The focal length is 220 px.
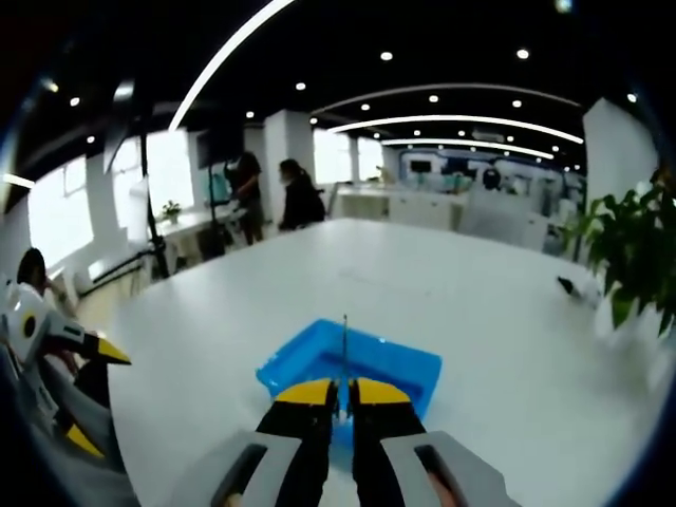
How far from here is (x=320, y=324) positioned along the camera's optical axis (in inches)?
11.51

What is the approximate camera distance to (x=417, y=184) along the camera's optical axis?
496.1cm

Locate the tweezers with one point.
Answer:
(345, 351)

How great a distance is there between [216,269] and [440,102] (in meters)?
4.618

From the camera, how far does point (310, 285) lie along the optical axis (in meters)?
0.510

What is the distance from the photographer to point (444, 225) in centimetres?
234.5

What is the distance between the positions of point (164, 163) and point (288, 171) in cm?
287.4

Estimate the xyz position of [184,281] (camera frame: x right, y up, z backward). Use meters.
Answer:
(-0.476, -0.038, -0.560)

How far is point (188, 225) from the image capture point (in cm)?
176.5

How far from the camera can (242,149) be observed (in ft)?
4.828

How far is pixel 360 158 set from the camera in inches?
215.59

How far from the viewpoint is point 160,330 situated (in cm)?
34.0

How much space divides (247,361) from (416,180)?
5568 millimetres

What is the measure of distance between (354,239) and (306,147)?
3.735 meters

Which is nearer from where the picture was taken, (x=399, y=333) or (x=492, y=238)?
(x=399, y=333)

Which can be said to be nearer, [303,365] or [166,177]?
[303,365]

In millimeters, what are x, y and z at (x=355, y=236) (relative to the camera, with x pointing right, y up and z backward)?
(57, 130, -877)

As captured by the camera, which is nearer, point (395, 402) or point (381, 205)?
point (395, 402)
